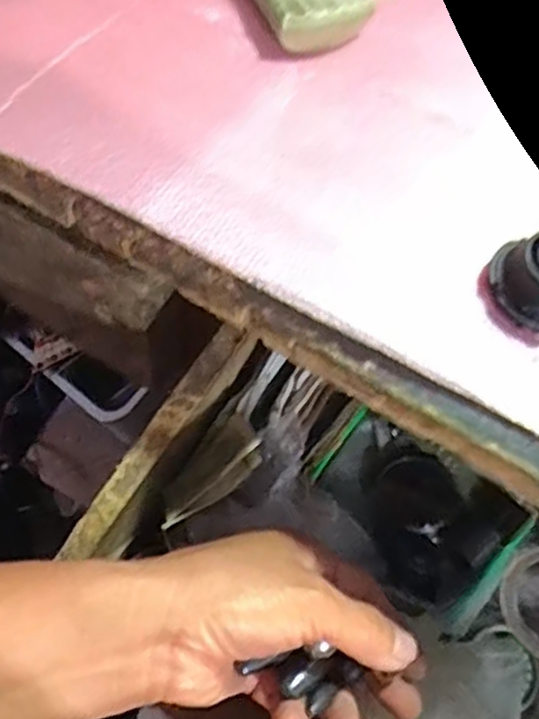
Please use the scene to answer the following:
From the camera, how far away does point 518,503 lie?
1.233 feet

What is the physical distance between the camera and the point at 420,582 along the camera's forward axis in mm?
367

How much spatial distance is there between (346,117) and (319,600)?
207 mm

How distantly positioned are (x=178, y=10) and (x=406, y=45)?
4.37 inches

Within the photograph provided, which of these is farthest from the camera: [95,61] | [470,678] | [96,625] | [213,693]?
[470,678]

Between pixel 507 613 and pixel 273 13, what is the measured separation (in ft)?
1.070

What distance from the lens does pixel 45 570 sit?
26.4 cm

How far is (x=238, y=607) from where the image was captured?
0.861 feet

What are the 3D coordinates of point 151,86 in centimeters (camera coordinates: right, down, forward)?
(-5.2, -12.1, 29.7)

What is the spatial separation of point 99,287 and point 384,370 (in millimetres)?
192

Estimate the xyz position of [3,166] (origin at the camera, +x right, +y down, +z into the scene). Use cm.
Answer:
(-11.3, -8.2, 28.2)

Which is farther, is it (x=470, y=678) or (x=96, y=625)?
(x=470, y=678)

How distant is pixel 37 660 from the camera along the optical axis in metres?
0.246

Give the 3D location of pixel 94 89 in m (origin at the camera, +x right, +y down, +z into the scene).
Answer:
(-0.078, -0.121, 0.299)

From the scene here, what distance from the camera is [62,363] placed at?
0.797m

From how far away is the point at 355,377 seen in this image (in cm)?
25.7

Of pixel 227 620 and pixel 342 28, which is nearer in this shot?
pixel 227 620

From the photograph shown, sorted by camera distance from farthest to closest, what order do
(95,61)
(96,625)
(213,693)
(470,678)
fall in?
(470,678)
(95,61)
(213,693)
(96,625)

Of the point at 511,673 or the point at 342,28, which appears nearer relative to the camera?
the point at 342,28

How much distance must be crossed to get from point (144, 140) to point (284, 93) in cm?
7.7

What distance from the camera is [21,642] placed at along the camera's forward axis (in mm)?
244

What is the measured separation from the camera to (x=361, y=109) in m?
0.309

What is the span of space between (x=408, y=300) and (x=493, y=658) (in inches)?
8.23
